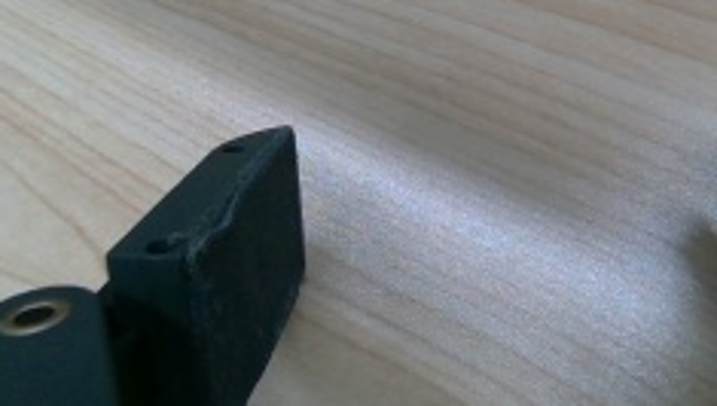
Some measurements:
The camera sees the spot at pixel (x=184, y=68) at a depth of 5.0 inches.
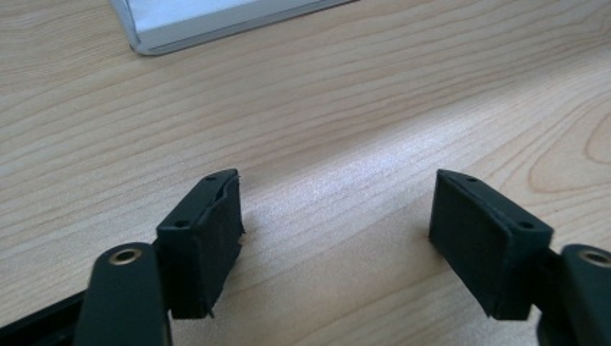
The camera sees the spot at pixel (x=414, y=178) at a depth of 4.6 inches.
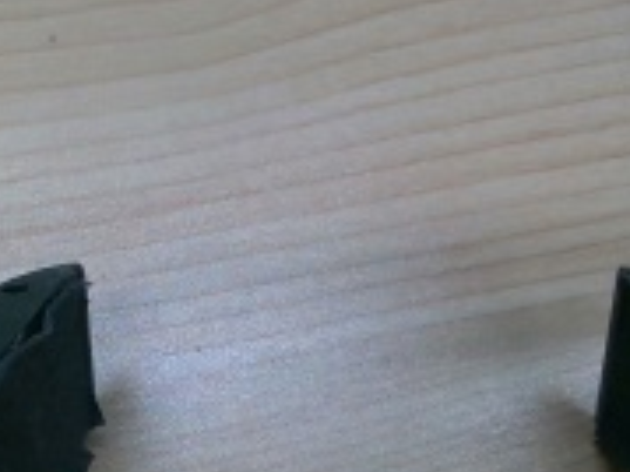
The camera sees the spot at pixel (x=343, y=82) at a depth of 5.5 inches.
